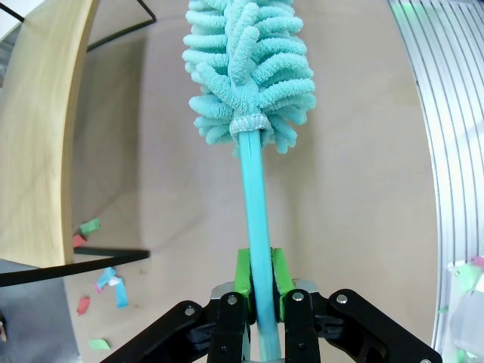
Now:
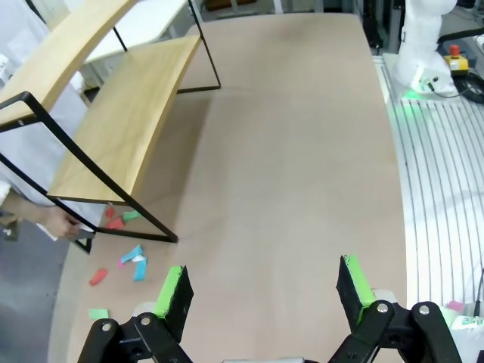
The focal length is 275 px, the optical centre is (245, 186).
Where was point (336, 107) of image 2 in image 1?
[324, 22]
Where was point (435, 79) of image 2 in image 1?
out of view
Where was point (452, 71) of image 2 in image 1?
out of view
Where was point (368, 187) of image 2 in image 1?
[387, 146]
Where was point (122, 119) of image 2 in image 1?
[26, 135]
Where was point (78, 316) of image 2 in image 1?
[81, 347]
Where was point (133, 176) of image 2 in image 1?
[58, 231]
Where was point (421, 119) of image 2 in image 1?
[427, 22]
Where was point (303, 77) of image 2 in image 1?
out of view
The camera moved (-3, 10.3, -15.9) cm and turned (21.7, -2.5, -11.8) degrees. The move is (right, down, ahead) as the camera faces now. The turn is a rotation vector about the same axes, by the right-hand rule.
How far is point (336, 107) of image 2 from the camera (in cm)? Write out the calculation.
Match in image 1: (324, 22)
Lens distortion: too large to triangulate
Depth ≈ 56.1 cm
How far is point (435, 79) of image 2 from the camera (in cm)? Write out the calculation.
Match in image 1: out of view, so can't triangulate
Depth ≈ 66.4 cm
